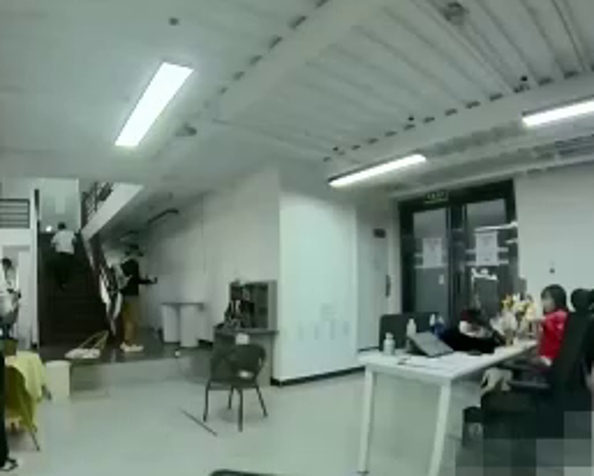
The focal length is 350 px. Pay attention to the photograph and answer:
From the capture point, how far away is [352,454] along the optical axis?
7.603ft

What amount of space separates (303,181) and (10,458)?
4.427 metres

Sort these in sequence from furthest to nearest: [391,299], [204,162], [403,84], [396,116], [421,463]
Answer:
[391,299], [204,162], [396,116], [403,84], [421,463]

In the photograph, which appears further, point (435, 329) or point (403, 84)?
point (403, 84)

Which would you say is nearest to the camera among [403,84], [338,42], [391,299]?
[338,42]

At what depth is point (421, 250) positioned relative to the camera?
18.560 ft

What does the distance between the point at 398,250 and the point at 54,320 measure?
594.4 cm

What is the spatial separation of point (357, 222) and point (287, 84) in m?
2.734

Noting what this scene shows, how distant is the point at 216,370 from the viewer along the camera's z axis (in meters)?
3.014

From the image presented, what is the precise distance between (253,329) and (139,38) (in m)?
3.309

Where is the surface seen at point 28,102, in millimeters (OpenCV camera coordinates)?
(-2170, -1322, 2413)

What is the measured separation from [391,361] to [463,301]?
3.534 meters

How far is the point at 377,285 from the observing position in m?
5.552

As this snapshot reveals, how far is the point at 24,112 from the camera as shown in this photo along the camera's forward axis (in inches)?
98.91

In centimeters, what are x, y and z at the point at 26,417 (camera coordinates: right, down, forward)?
(-188.6, 127.2, 175.6)

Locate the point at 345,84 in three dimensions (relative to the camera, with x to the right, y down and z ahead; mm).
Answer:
(460, -1314, 3136)

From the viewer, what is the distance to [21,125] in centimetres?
272.2

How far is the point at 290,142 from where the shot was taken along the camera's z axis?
4.176m

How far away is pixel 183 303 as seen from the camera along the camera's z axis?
5286mm

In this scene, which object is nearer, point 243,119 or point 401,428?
point 401,428

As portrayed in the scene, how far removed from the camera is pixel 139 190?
184.54 inches

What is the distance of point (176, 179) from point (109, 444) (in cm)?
377.4

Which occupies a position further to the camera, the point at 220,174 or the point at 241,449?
the point at 220,174
